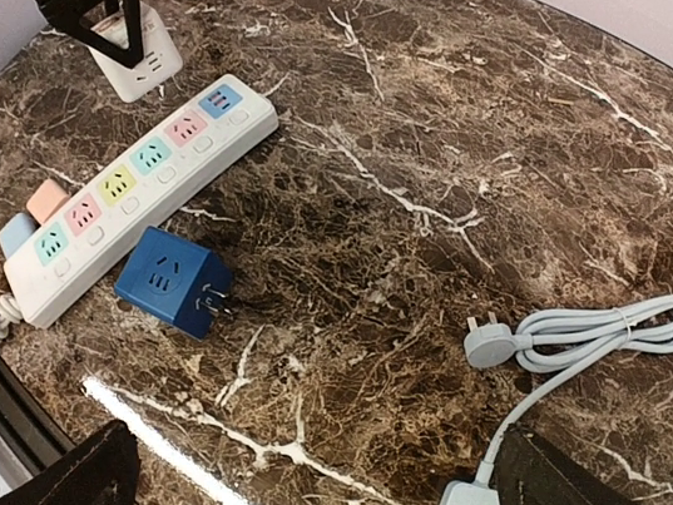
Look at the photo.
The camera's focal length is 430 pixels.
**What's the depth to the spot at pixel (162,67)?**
288 mm

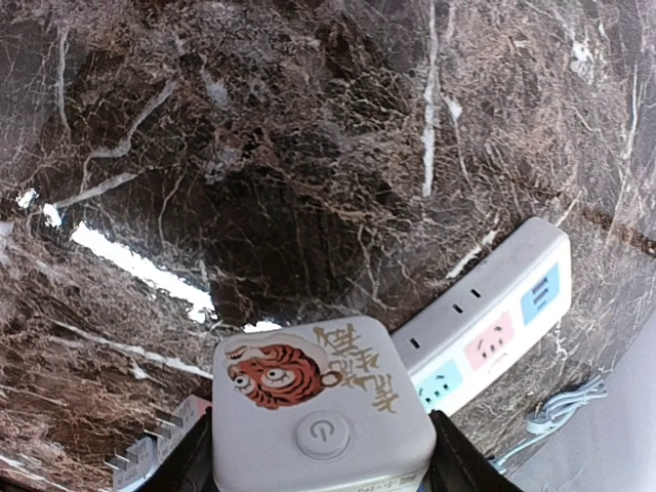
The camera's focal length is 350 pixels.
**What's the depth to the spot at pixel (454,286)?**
185 mm

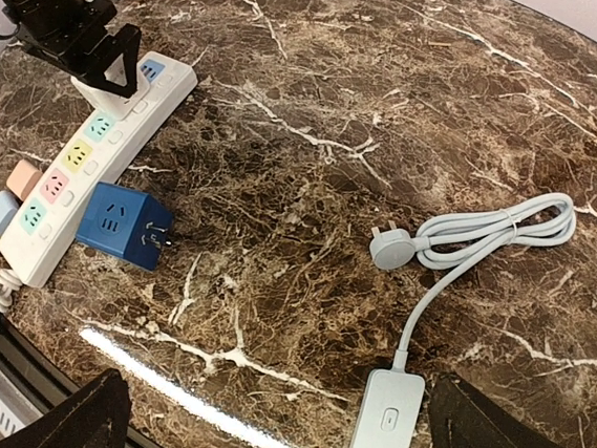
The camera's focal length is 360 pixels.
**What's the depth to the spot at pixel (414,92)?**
366 mm

